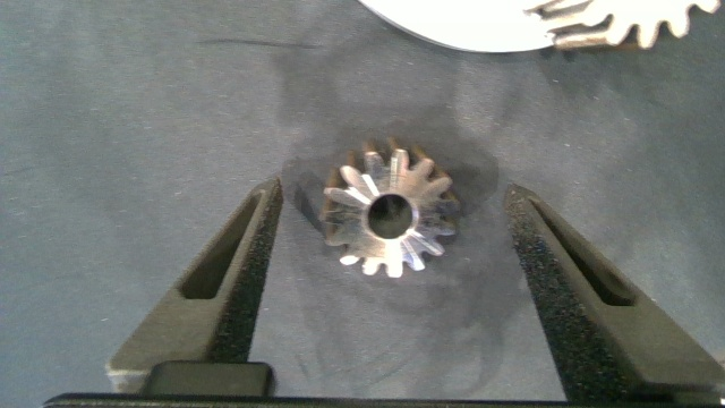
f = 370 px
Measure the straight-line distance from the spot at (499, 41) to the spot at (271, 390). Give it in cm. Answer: 11.5 cm
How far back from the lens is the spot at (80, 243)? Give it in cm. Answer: 14.1 cm
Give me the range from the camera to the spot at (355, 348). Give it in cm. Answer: 16.4 cm
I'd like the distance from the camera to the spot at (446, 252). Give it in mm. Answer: 150 mm
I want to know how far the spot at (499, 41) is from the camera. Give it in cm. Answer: 11.5 cm
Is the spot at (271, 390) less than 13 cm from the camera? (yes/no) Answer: yes
